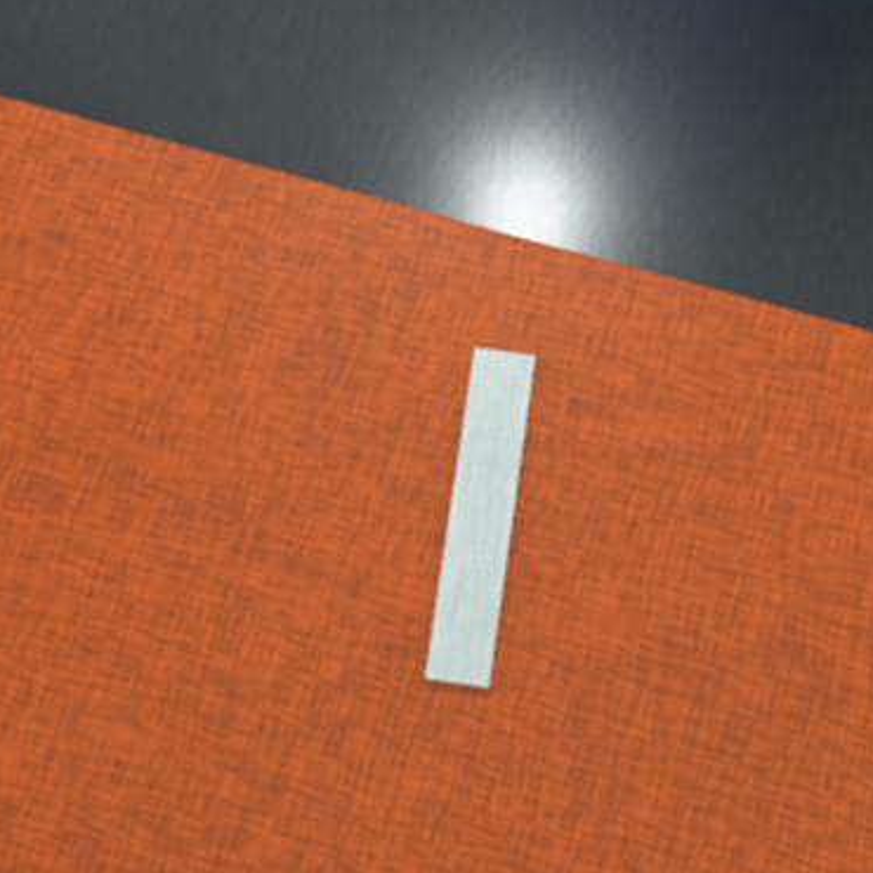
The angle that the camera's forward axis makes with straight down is 12 deg.
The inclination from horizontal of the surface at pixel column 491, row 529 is 0 deg.
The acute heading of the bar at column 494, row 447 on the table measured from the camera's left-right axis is 81 deg.
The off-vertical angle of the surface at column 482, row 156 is 90 deg.
